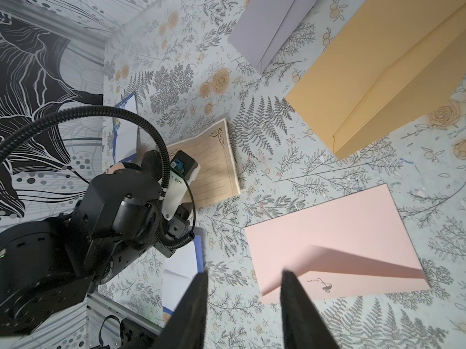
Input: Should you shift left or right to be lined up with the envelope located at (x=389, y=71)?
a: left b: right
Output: b: right
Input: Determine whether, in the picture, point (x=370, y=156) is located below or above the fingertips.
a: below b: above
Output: b: above
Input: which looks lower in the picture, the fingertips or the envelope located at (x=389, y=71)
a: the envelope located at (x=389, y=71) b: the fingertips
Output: b: the fingertips
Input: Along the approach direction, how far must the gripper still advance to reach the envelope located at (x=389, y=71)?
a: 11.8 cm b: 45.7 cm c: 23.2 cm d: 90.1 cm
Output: c: 23.2 cm
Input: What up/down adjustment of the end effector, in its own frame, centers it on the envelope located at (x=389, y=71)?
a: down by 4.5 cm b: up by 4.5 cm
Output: b: up by 4.5 cm
